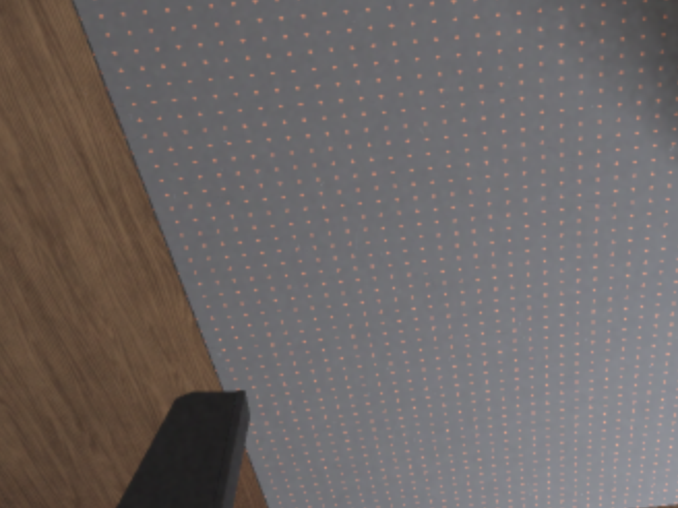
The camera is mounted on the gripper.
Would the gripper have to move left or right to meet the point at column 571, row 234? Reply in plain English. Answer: Hmm, right.
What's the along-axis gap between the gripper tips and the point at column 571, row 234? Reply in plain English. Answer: Around 29.5 centimeters forward.
